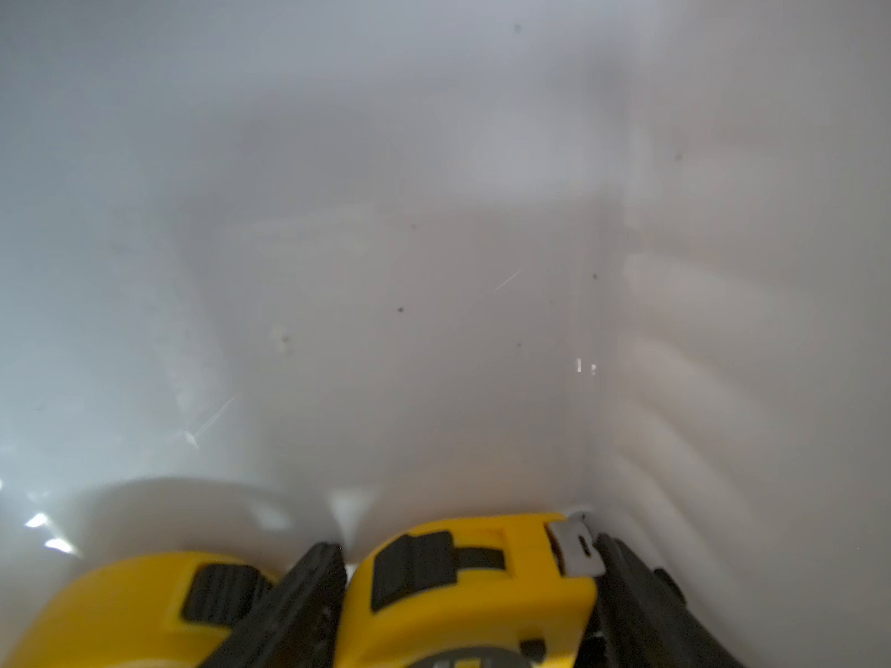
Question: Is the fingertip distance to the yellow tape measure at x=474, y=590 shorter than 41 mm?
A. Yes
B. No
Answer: A

